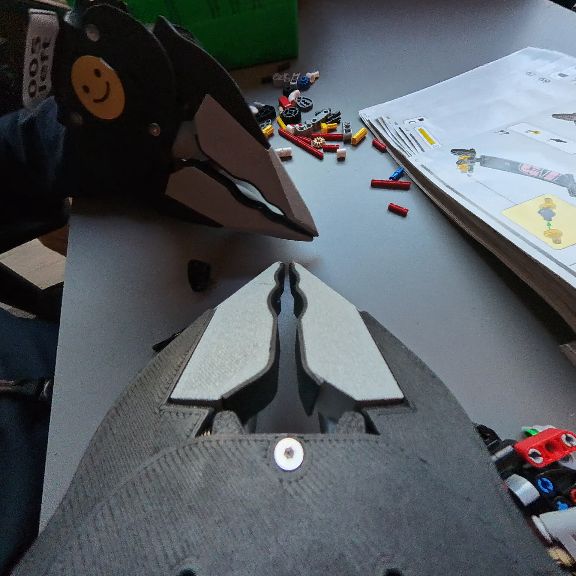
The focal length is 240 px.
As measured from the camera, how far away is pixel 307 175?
0.225m

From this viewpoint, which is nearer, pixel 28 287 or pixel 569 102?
pixel 569 102

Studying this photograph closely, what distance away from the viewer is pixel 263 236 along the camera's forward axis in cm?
20.5

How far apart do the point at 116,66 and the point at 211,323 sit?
5.42 inches

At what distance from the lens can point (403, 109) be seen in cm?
23.5

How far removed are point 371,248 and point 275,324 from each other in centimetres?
12.5

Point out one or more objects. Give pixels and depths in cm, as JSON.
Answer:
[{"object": "open instruction booklet", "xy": [498, 162], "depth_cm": 18.0}, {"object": "part-built model", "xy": [545, 467], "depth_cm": 10.5}, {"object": "green bin", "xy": [233, 31], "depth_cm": 28.0}]

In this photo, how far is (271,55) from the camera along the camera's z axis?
303mm

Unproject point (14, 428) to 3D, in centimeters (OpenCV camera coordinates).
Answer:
(-20.7, 10.7, 18.3)

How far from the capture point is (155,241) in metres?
0.221

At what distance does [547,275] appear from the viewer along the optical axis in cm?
13.3

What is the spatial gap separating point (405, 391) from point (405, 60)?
1.200 ft

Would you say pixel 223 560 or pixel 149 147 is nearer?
pixel 223 560

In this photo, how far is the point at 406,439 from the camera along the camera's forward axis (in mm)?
56

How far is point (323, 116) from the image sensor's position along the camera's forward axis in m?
0.243

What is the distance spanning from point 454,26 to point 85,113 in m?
0.403

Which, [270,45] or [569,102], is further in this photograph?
[270,45]

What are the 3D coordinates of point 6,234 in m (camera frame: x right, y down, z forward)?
(-0.319, -0.061, 0.273)
